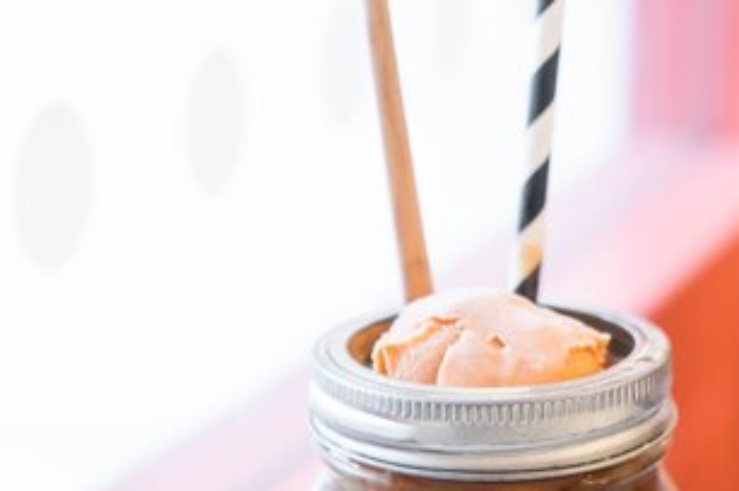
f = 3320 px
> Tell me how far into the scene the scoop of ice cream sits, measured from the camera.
~66.4 cm
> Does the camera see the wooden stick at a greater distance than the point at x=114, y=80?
no
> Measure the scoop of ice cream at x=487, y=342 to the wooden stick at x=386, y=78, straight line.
~6.3 cm
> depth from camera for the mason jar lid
~64.6 cm
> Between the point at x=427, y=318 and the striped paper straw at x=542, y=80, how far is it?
~5.5 cm
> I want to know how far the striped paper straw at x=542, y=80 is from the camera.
~68.0 cm
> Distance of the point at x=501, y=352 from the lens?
~66.3 cm
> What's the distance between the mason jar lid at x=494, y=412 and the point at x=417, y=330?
~3.4 cm
